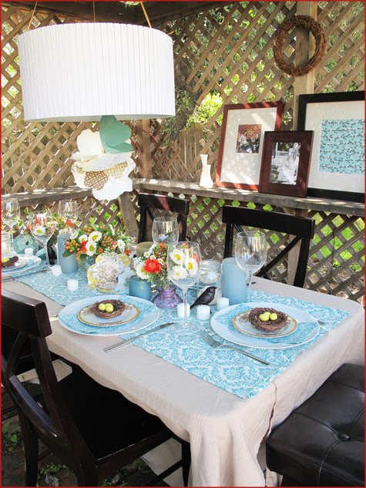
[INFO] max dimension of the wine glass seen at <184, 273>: 0.23 m
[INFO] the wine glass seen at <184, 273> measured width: 0.08 m
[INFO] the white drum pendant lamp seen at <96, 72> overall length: 0.38 m
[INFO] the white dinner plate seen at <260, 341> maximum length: 0.27 m
